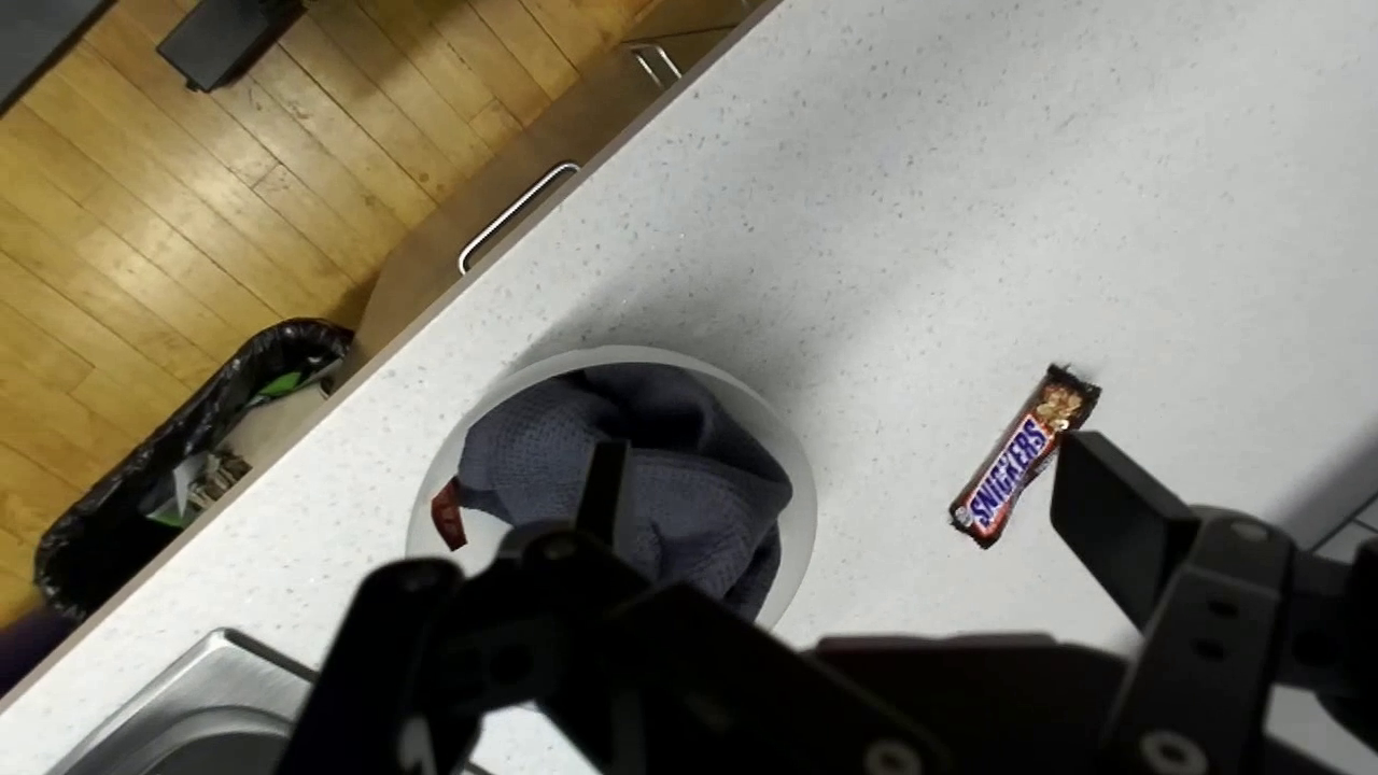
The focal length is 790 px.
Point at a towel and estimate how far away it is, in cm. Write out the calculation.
Position in the image: (712, 495)
Opposite edges: (467, 434), (782, 510)
Size in pixels = √((782 - 467)² + (510 - 434)²) = 324 px
Actual size ≈ 15.4 cm
Depth = focal length · actual size / size in pixels = 790 · 15.4 / 324 = 37.5 cm
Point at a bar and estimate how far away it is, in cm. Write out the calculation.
Position in the image: (1013, 467)
Opposite edges: (968, 534), (1078, 377)
Size in pixels = √((1078 - 968)² + (534 - 377)²) = 192 px
Actual size ≈ 12.4 cm
Depth = focal length · actual size / size in pixels = 790 · 12.4 / 192 = 51.0 cm
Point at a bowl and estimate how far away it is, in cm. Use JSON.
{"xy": [800, 506], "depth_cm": 40.5}
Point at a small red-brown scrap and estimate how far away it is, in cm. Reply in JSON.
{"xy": [448, 518], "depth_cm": 38.2}
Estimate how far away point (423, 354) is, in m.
0.409
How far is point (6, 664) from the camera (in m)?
1.167
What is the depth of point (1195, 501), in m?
0.602
